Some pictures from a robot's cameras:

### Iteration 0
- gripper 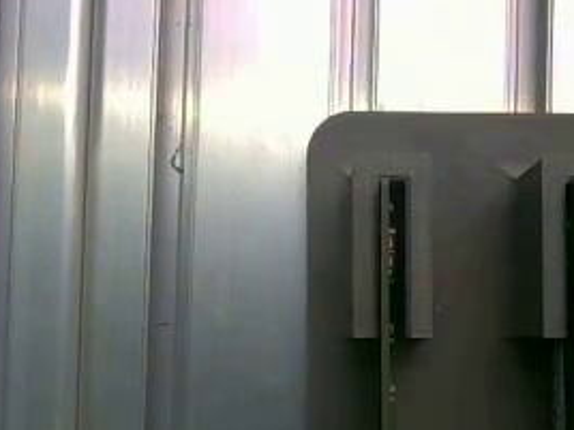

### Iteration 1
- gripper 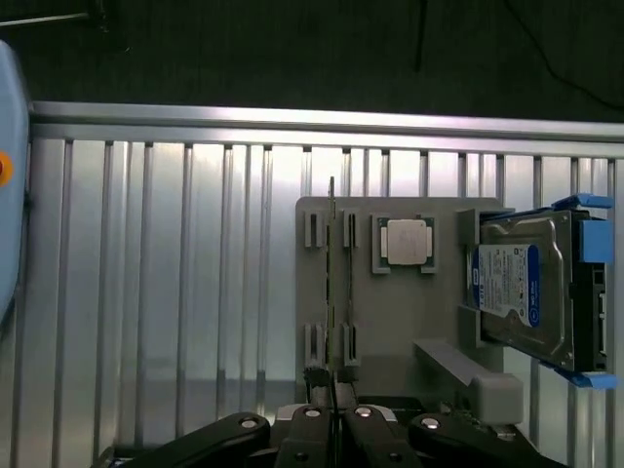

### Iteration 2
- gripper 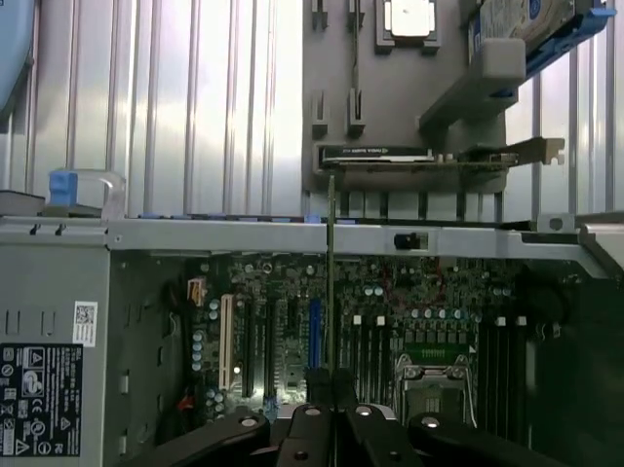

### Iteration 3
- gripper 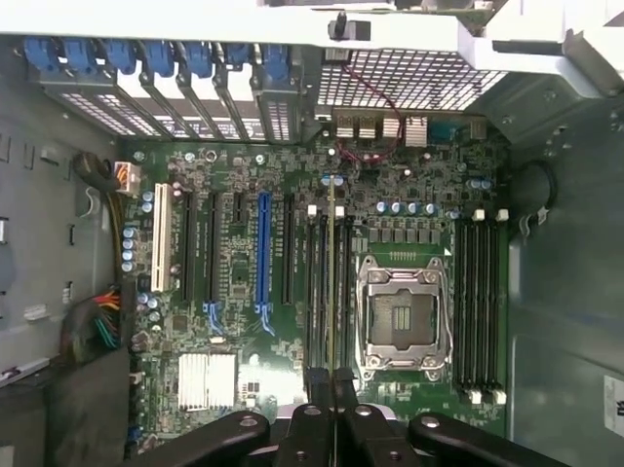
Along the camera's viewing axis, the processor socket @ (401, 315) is 31.8 centimeters out.
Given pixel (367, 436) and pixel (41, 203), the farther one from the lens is pixel (41, 203).
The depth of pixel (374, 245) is 32.1 centimeters.
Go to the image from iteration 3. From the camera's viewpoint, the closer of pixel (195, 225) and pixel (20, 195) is pixel (20, 195).
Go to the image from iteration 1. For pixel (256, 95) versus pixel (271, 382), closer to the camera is pixel (271, 382).
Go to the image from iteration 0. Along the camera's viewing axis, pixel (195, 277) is 18.9 centimeters out.
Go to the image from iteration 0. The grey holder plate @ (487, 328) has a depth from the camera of 17.8 centimeters.
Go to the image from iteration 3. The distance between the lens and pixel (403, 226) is 32.3 centimeters.
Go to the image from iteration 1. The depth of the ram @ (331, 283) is 37.2 centimeters.
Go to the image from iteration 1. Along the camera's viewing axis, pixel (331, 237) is 37.0 centimeters out.
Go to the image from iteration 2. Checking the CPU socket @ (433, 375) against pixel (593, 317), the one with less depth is pixel (593, 317).
